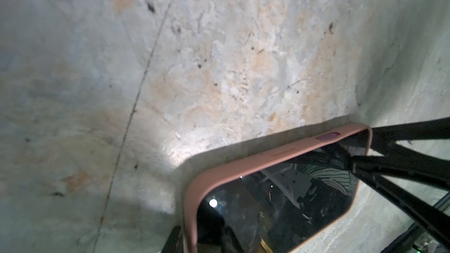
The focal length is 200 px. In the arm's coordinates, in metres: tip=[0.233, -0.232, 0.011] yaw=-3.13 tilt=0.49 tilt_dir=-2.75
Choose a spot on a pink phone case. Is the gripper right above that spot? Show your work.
Pink phone case: pixel (258, 163)
Going straight down, the gripper lands at: (198, 237)
Error right in the picture ~ 0.030 m
Error up in the picture ~ 0.032 m
Picture right, in the arm's axes = (cos(yaw), sin(yaw)) = (cos(-3.13), sin(-3.13)) = (-1.000, -0.012)
Picture up, in the arm's axes = (-sin(yaw), cos(yaw)) = (0.012, -1.000)
Move = error right * picture right + error up * picture up = 0.030 * (-1.000, -0.012) + 0.032 * (0.012, -1.000) = (-0.030, -0.032) m
New position = tip + move = (0.233, -0.232) + (-0.030, -0.032) = (0.203, -0.264) m
Distance to move = sqrt((-0.030)**2 + (-0.032)**2) = 0.044 m
Lined up (within 0.02 m)? 0.044 >= 0.02, so no
